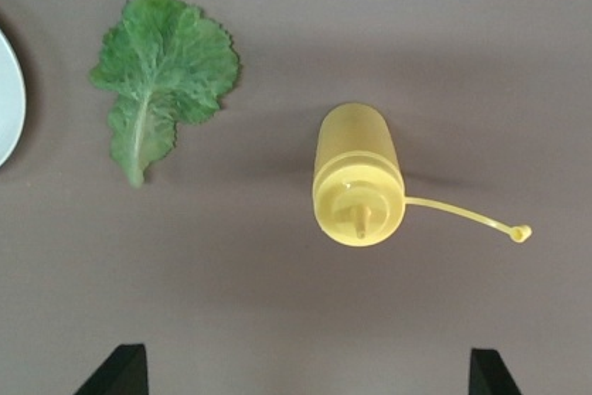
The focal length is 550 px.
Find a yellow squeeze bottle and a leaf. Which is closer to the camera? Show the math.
Yellow squeeze bottle: at (360, 187), depth ≈ 35.9 cm
Leaf: at (167, 60), depth ≈ 48.1 cm
Comparison: 35.9 < 48.1
Closer to the camera: yellow squeeze bottle
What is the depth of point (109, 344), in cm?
60.0
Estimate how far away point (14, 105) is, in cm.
49.3
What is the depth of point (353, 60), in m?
0.501
